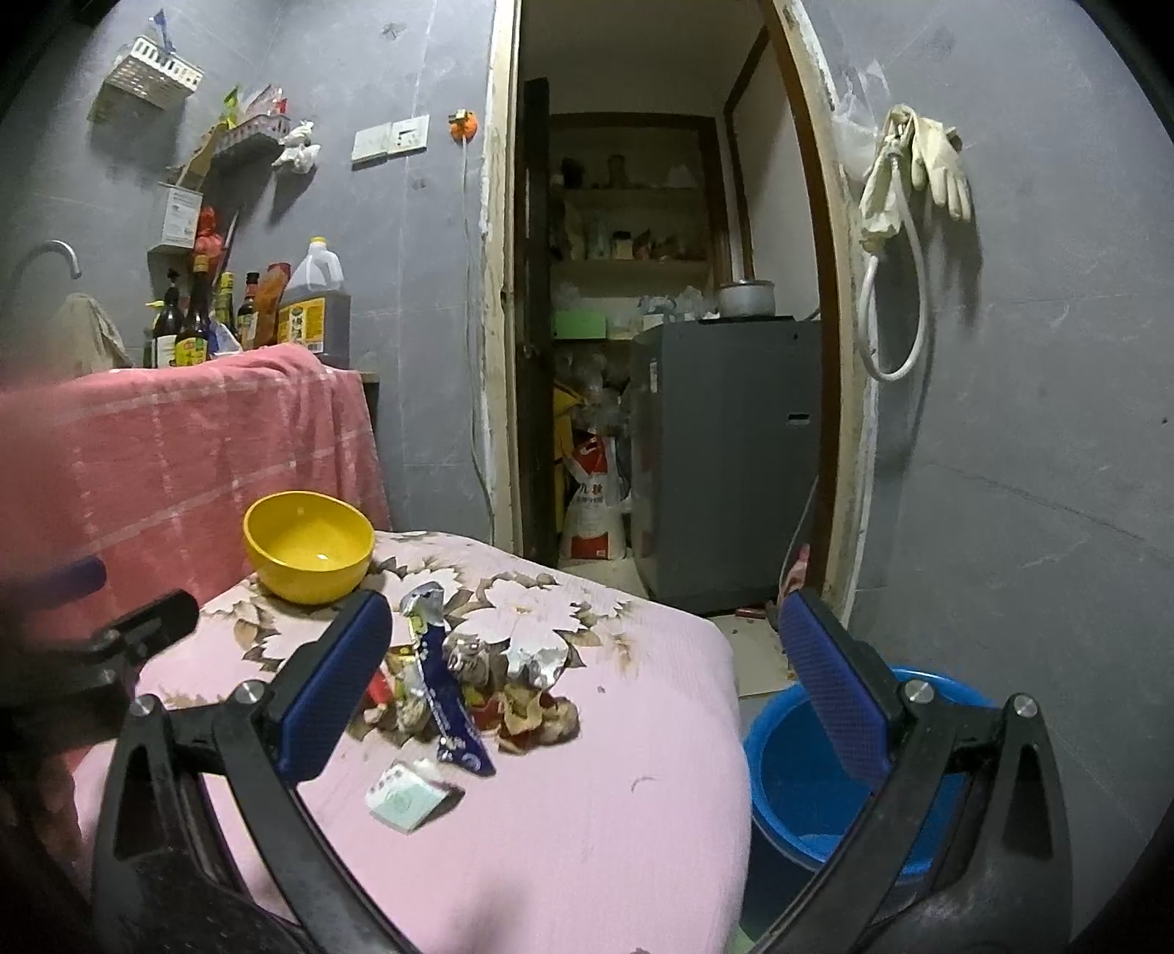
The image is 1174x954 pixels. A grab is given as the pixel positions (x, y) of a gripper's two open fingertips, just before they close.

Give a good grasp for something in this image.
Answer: [[354, 762], [483, 812]]

